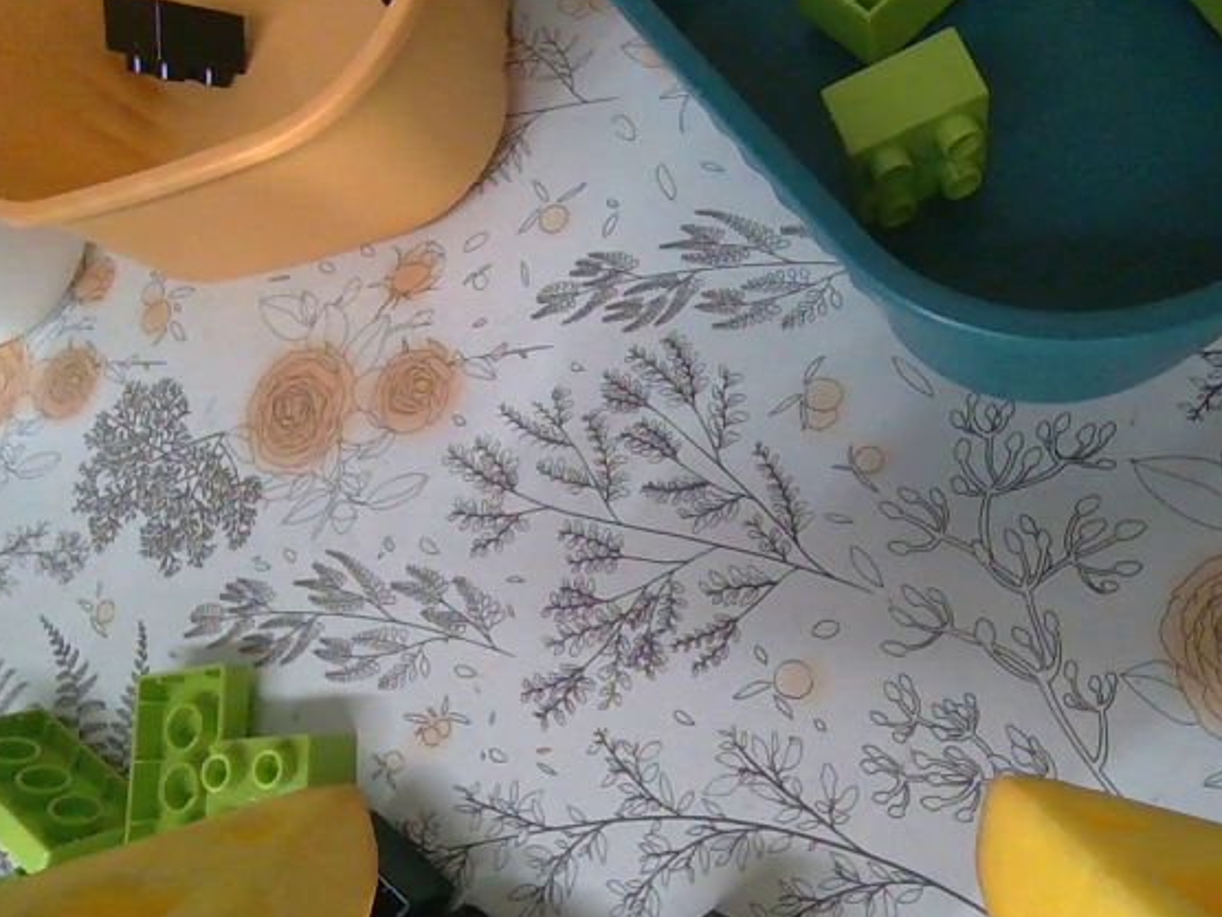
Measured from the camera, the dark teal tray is 20 cm away.
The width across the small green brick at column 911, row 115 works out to 3 cm.
